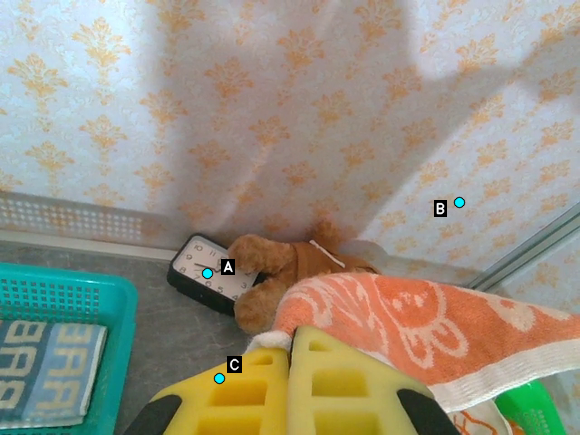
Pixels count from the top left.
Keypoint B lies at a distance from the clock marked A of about 47.3 cm.
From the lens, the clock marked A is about 61.4 cm away.
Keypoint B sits 65.2 cm from the camera.
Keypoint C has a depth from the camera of 6.9 cm.
